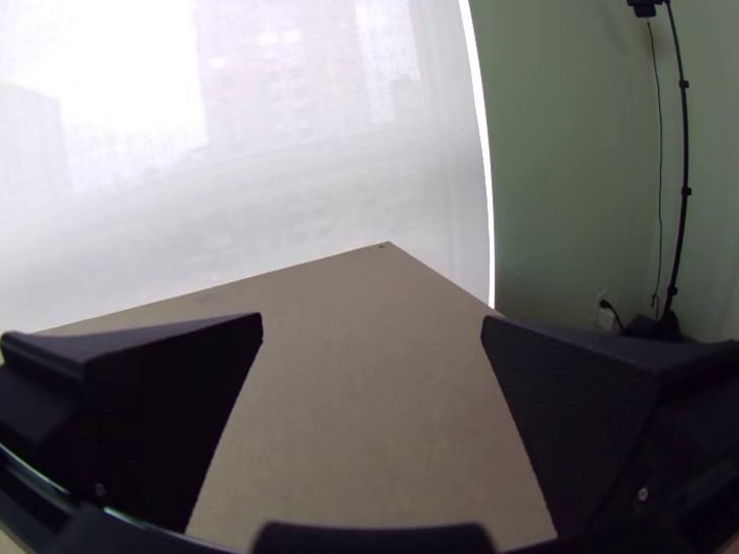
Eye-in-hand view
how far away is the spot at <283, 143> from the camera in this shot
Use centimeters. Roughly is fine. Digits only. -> 54
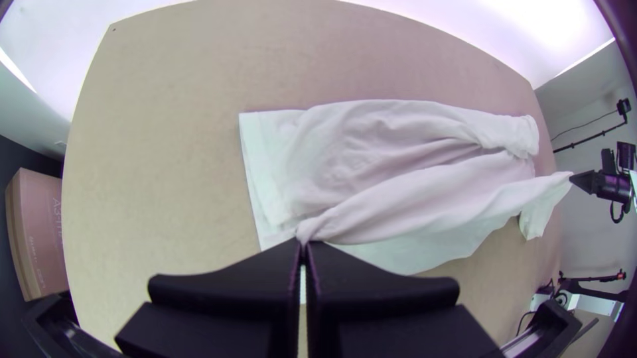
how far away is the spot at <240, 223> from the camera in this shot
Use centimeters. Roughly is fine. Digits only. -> 22
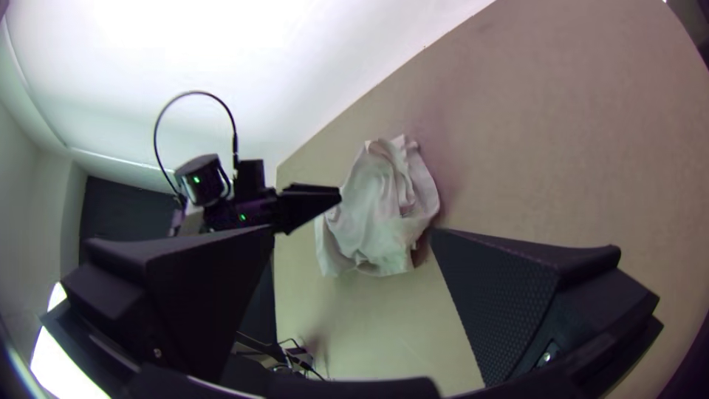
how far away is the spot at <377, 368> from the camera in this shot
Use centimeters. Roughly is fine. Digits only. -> 37
